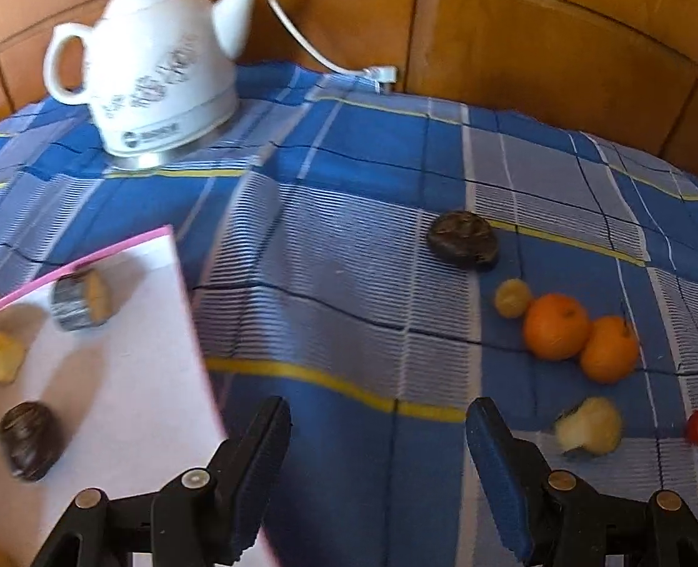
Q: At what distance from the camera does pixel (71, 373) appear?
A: 7 inches from the camera.
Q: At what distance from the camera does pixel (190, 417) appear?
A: 7 inches from the camera.
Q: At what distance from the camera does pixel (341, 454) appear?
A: 6 inches from the camera.
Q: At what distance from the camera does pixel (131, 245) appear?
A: 8 inches from the camera.
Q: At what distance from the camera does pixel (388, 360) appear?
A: 8 inches from the camera.
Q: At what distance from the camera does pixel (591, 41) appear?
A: 13 inches from the camera.
